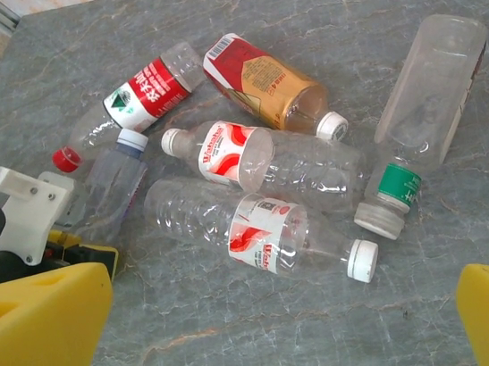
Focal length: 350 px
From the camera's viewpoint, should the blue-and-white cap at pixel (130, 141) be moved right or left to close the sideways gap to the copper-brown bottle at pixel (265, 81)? right
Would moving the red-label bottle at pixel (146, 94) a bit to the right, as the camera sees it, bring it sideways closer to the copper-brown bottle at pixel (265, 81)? yes
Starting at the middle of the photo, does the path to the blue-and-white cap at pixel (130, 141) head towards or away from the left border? towards
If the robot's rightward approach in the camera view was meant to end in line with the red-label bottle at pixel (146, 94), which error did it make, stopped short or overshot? overshot
